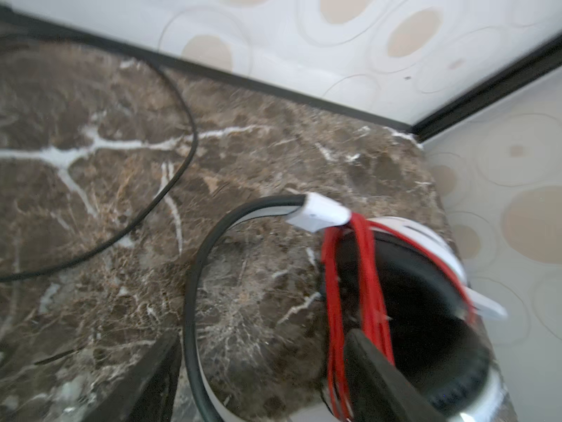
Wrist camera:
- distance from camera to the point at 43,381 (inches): 4.5
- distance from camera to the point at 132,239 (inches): 6.2
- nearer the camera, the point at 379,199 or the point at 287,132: point at 287,132
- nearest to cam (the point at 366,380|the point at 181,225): point at 366,380
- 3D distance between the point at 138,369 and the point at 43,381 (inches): 4.2
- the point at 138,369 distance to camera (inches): 2.6
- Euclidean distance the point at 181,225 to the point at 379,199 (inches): 10.1
